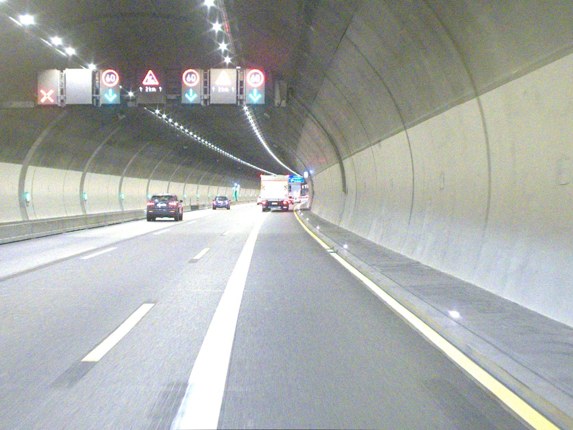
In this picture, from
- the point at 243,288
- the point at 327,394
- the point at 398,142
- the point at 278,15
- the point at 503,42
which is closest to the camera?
the point at 327,394

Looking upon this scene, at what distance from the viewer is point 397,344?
1264 centimetres

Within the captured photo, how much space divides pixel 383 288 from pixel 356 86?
17454 millimetres

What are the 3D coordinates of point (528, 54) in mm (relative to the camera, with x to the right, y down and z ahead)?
(3124, -2060, 15906)

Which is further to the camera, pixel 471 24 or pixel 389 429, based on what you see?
pixel 471 24

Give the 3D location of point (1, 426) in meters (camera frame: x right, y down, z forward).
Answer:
(-1.84, 1.36, 7.90)

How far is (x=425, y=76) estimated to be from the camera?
968 inches

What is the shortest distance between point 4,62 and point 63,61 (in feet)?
20.2

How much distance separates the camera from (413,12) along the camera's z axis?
21480mm

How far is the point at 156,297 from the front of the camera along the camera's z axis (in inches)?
702

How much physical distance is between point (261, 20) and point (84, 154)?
4057cm

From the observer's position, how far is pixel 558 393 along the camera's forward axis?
916cm

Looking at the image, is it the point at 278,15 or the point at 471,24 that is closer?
the point at 471,24

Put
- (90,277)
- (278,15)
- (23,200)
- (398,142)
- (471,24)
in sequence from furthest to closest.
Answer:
(23,200) → (278,15) → (398,142) → (90,277) → (471,24)

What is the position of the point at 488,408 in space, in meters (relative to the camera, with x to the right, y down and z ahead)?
(1.45, 1.38, 8.84)

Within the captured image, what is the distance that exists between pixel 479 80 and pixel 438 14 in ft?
4.25

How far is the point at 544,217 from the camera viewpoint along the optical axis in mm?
16035

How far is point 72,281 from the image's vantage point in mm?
20879

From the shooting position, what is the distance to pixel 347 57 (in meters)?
33.5

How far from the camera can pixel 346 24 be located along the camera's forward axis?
28975 mm

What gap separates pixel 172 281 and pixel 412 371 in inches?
430

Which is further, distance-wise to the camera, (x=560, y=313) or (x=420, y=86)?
(x=420, y=86)

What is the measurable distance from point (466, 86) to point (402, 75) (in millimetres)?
6603
